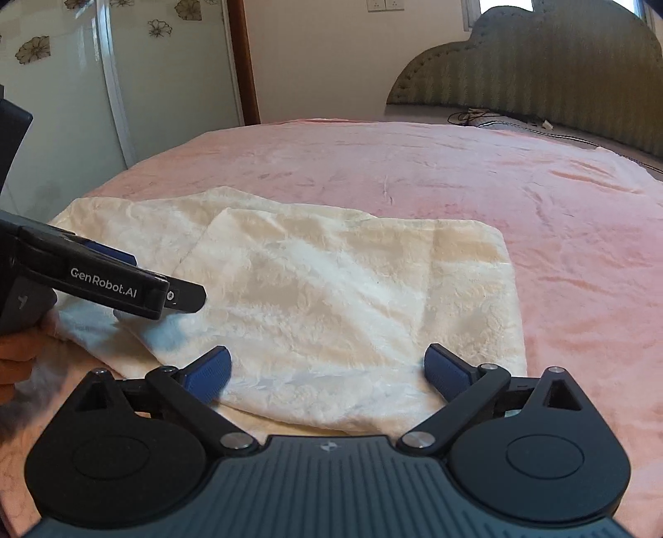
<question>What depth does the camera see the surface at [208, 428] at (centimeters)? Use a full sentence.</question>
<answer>The surface at [208, 428] has a depth from the camera of 6.1 cm.</answer>
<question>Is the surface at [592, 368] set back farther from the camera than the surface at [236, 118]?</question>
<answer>No</answer>
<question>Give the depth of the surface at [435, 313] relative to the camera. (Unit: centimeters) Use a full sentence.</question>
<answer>Along the camera's viewing axis, the surface at [435, 313] is 17.6 cm out.</answer>
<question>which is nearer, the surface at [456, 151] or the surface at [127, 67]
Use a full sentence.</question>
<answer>Between the surface at [127, 67] and the surface at [456, 151], the nearer to the camera turns out to be the surface at [456, 151].</answer>
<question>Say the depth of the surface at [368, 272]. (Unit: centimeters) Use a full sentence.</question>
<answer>The distance between the lens and the surface at [368, 272] is 20.7 cm.</answer>
